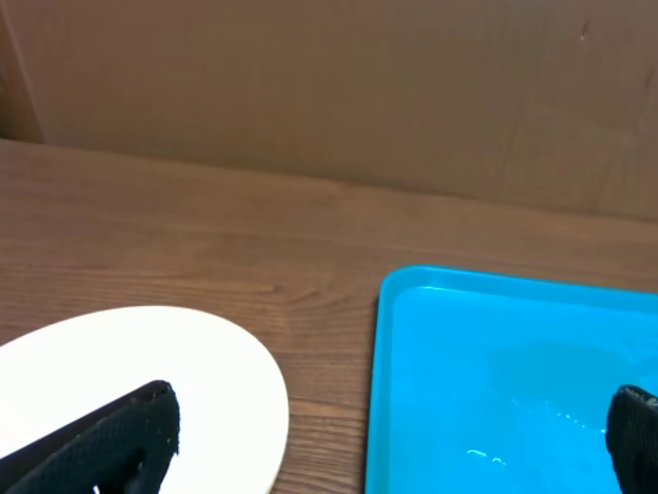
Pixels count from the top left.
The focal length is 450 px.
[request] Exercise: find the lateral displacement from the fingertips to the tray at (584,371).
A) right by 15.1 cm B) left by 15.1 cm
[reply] A) right by 15.1 cm
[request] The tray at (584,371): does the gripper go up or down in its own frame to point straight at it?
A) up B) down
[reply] B) down
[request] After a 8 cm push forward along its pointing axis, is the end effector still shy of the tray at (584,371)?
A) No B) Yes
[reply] B) Yes
